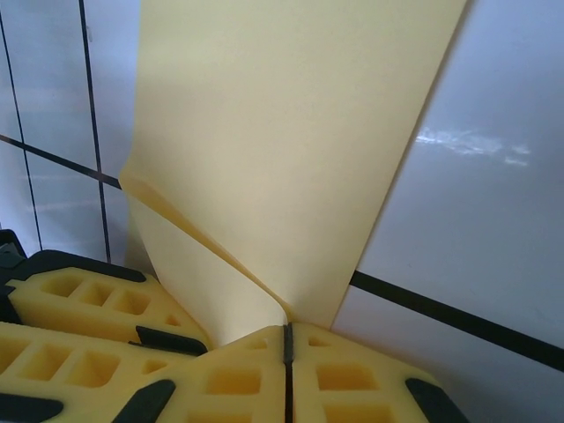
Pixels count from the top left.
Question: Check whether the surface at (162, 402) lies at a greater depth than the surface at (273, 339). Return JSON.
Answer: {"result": false}

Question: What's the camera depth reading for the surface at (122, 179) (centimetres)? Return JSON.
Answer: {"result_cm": 13.6}

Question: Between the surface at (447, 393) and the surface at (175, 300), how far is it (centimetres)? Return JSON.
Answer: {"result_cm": 8.8}

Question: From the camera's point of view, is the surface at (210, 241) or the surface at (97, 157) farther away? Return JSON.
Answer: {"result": "surface at (97, 157)"}

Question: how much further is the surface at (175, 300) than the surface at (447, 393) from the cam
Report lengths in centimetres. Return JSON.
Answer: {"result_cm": 5.2}

